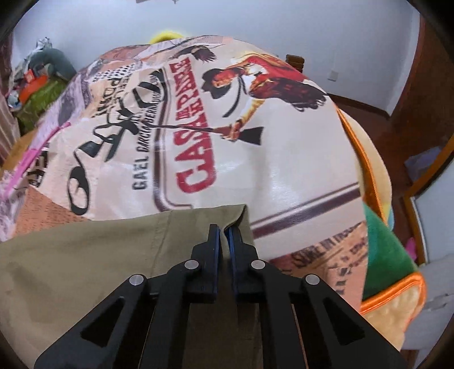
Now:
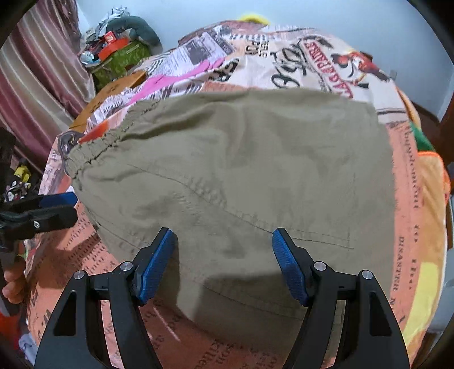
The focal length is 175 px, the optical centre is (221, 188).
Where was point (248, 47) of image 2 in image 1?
[106, 91]
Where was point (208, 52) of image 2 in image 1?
[75, 105]
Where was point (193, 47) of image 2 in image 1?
[66, 99]
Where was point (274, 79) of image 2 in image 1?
[70, 182]
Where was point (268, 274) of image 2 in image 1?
out of view
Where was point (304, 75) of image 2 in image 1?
[107, 159]
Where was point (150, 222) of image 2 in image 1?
out of view
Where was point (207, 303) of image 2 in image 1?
out of view
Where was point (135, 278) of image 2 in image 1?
on the gripper
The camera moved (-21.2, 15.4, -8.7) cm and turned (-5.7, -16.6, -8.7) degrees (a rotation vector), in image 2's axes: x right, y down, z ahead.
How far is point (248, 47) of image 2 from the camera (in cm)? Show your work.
Match in image 1: (106, 91)
Lens distortion: too large to triangulate
Depth by eye ≈ 39.8 cm
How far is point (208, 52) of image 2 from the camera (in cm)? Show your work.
Match in image 1: (75, 105)
Lens distortion: too large to triangulate
Depth by eye ≈ 45.8 cm
